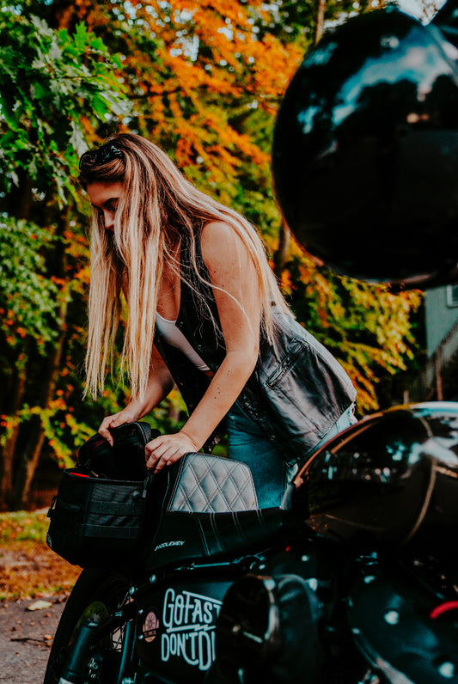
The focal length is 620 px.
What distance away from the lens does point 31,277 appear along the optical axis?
608 centimetres

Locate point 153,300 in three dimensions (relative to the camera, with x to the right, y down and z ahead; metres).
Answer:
(-0.22, -0.12, 1.83)

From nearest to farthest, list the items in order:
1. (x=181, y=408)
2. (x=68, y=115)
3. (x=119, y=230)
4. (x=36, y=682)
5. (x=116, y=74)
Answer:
(x=119, y=230) < (x=36, y=682) < (x=68, y=115) < (x=116, y=74) < (x=181, y=408)

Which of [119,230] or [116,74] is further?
[116,74]

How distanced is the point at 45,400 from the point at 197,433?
690 cm

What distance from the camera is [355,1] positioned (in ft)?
29.6

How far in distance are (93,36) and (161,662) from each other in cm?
370

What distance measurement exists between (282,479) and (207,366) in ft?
1.44

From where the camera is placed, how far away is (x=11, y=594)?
423cm

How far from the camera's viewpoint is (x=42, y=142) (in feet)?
12.4

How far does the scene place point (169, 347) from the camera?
212 cm

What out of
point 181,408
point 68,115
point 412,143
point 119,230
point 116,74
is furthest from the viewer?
point 181,408

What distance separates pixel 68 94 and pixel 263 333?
7.40ft

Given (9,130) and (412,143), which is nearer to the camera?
(412,143)

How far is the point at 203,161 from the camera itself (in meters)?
7.59

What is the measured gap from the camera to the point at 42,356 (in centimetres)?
845

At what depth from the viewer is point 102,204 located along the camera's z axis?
2.01 metres

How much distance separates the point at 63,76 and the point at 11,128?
41 centimetres

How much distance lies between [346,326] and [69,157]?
4.73 metres

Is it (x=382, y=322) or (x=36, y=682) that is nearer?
(x=36, y=682)

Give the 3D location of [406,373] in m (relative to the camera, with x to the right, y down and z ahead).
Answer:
(3.80, 0.67, 13.36)

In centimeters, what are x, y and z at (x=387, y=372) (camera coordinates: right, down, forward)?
(244, 47, 962)

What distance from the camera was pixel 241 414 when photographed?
2.08 m
